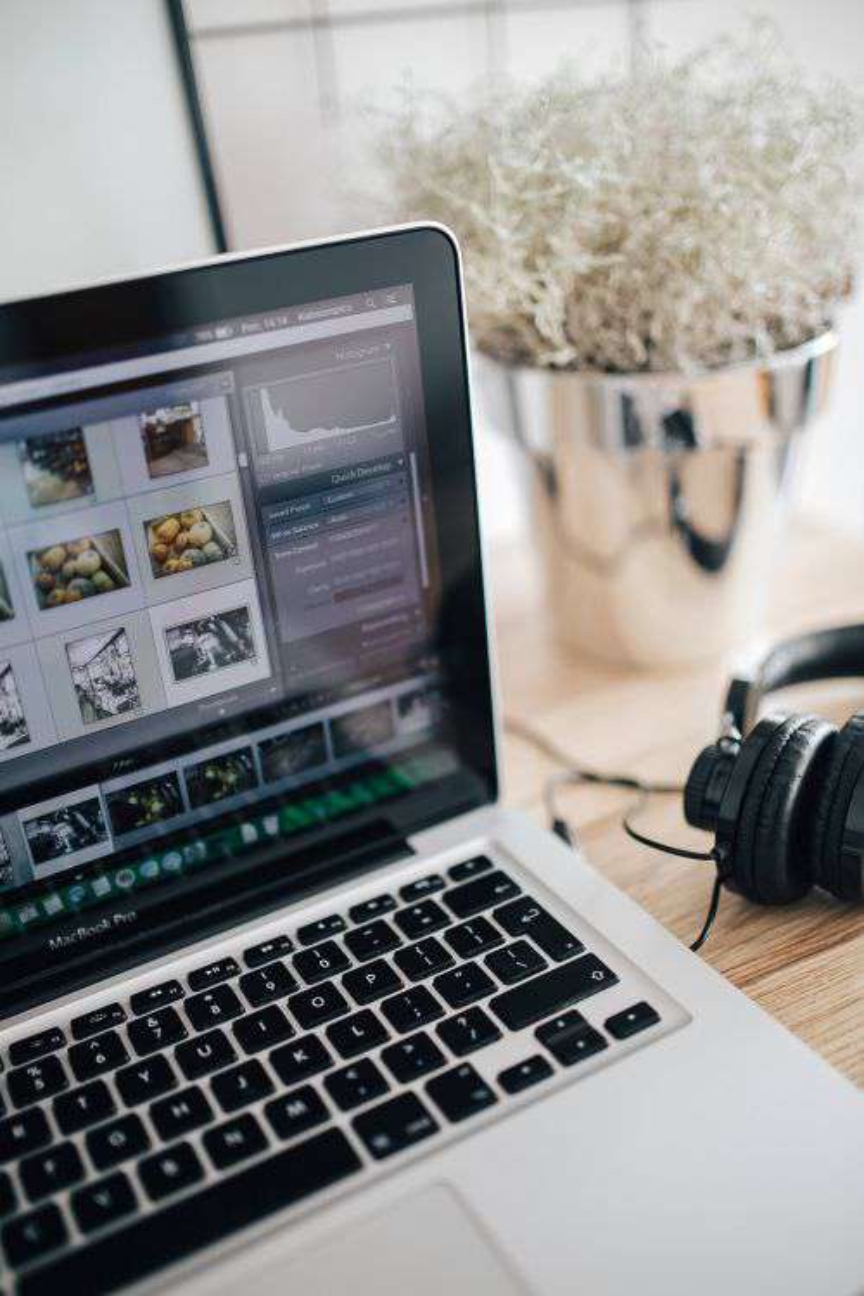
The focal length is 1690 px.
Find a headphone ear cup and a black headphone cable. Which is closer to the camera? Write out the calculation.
Headphone ear cup: pixel (781, 813), depth ≈ 60.8 cm
Black headphone cable: pixel (628, 818), depth ≈ 71.4 cm
Depths: 60.8 < 71.4
Closer: headphone ear cup
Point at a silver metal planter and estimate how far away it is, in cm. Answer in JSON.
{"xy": [660, 495], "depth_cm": 75.2}
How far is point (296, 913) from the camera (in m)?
0.639
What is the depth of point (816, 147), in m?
0.689
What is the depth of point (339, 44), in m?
0.767
